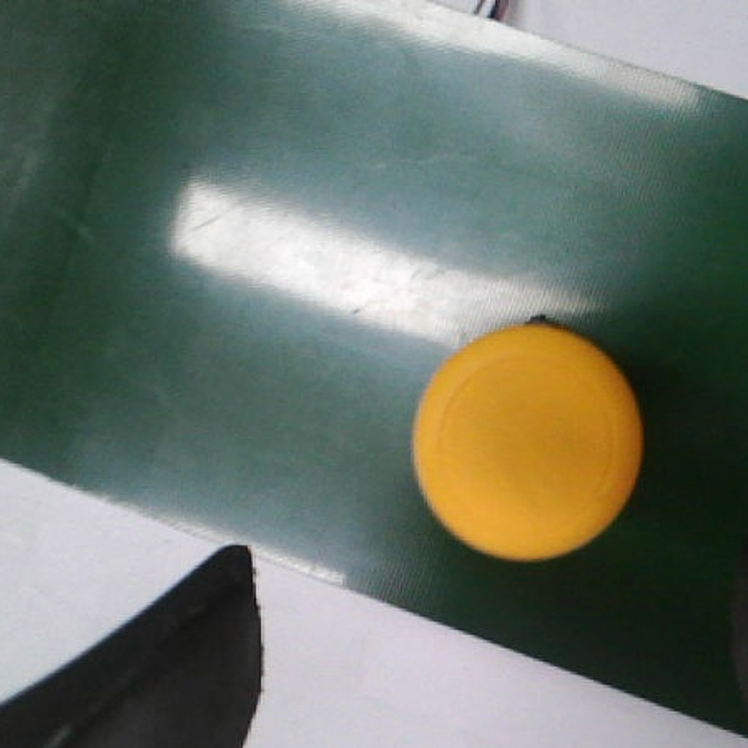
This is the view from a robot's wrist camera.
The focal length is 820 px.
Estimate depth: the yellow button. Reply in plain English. In camera coordinates, the yellow button has a depth of 14.2 cm.
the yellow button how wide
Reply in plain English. The estimated width of the yellow button is 4.1 cm.
